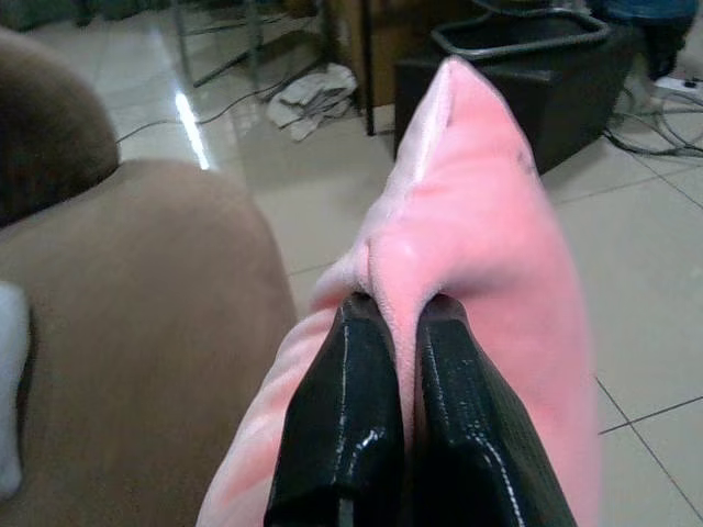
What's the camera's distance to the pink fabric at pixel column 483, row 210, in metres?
~0.131 m
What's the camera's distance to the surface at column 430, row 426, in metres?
~0.061 m
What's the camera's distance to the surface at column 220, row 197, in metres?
~0.708 m
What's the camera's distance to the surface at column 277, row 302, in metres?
~0.594 m
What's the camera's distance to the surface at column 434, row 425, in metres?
~0.061 m
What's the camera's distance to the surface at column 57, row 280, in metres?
~0.573 m
